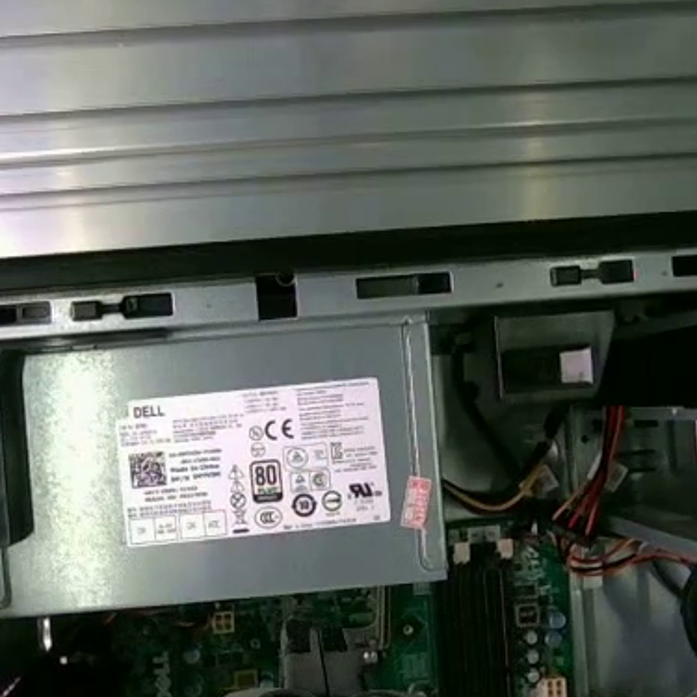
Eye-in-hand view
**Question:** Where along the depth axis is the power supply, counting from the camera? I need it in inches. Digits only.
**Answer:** 8.5

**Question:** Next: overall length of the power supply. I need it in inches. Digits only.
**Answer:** 4.7

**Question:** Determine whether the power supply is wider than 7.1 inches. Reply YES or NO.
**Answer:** NO.

